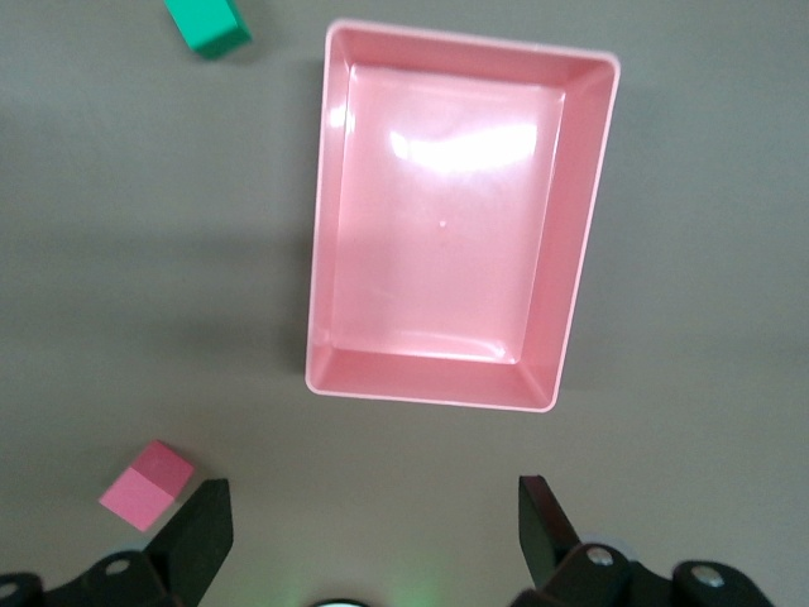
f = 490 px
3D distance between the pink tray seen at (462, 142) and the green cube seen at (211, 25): 0.251 m
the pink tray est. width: 0.242 m
